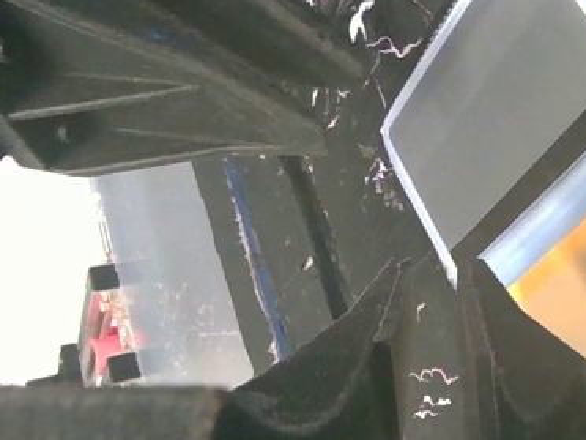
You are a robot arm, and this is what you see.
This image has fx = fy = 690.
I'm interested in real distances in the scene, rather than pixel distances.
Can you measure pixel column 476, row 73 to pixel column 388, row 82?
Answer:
0.066 meters
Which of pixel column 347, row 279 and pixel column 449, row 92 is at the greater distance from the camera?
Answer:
Pixel column 347, row 279
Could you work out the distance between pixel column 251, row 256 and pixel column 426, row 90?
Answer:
0.213 meters
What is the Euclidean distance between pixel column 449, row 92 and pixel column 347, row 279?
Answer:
0.126 meters
